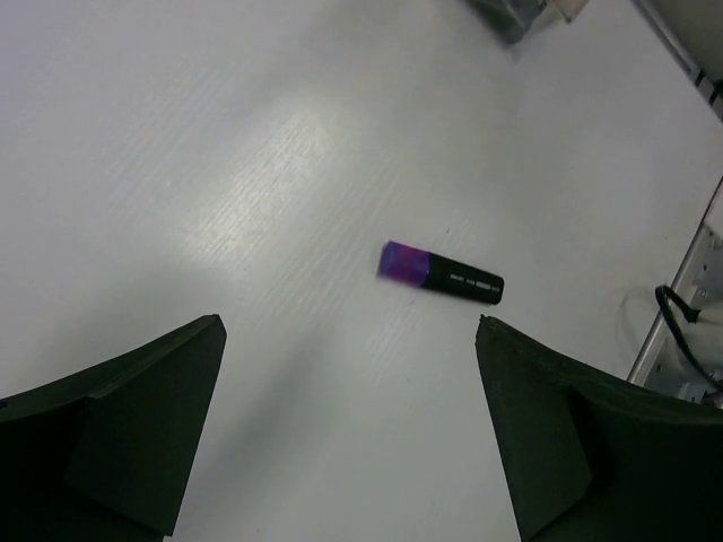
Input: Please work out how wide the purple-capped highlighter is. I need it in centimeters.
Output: 2.4 cm
